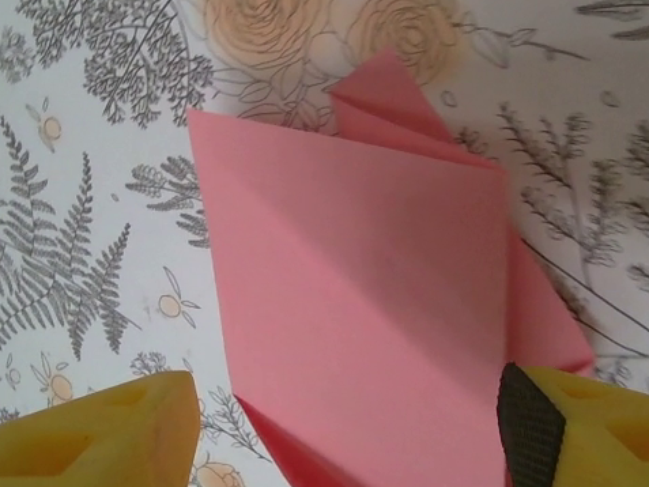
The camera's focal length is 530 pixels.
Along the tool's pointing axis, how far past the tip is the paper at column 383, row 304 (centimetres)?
About 4.9 cm
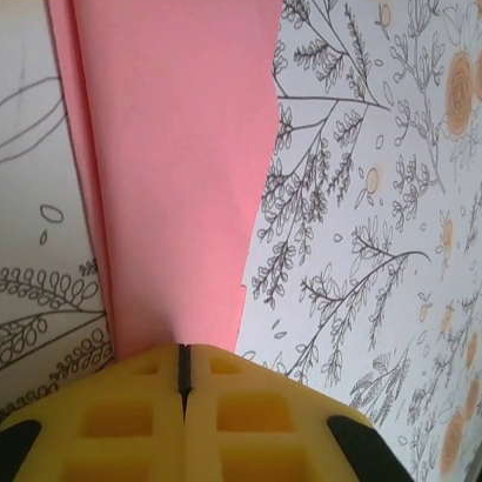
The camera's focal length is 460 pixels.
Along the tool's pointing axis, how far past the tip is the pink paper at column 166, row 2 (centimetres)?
About 1.7 cm
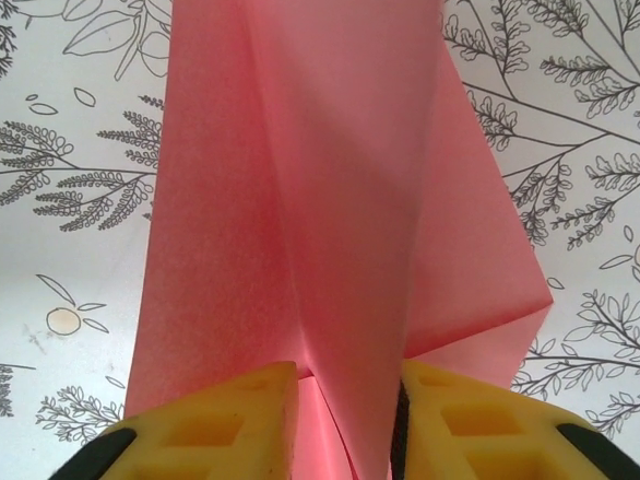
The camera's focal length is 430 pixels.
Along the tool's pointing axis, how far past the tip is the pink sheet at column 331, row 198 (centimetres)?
About 2.6 cm
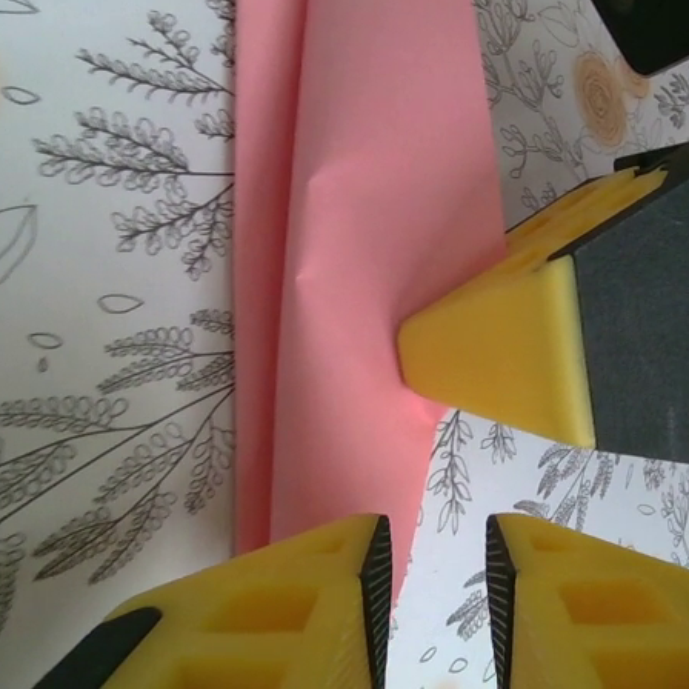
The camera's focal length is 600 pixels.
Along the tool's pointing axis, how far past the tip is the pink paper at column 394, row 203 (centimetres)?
About 4.9 cm
